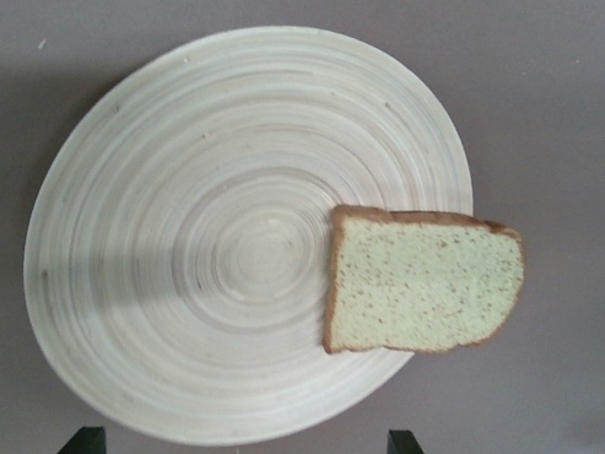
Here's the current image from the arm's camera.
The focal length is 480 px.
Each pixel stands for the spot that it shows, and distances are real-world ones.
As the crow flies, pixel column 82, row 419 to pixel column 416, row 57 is 357 millimeters.
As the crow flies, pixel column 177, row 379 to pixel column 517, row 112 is 324 millimeters.
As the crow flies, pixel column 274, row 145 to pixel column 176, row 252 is 94 millimeters.
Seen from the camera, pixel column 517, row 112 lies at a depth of 375 millimeters.
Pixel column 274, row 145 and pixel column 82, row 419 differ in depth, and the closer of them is pixel column 274, row 145.
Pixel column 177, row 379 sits 334 millimeters from the camera.
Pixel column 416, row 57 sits 327 millimeters from the camera.
